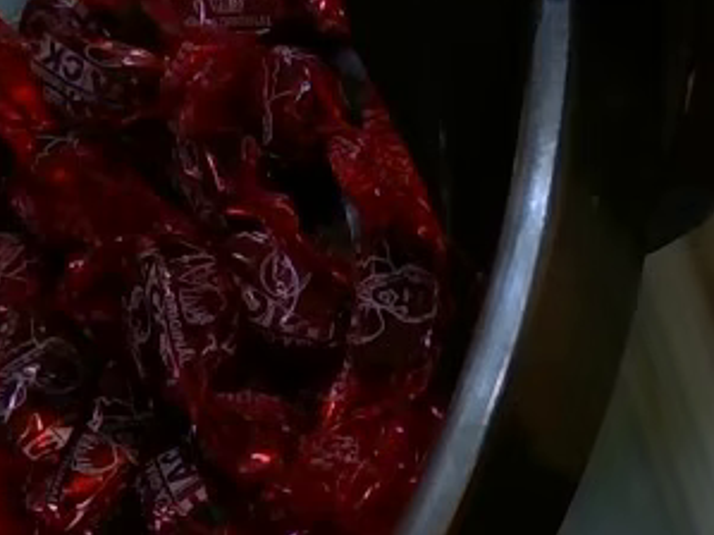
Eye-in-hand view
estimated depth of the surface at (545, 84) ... 6.6cm.
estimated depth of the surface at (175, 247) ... 12.9cm.
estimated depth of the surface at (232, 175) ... 12.8cm.
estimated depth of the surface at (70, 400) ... 13.9cm.
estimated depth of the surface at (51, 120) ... 15.2cm.
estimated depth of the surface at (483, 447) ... 6.4cm.
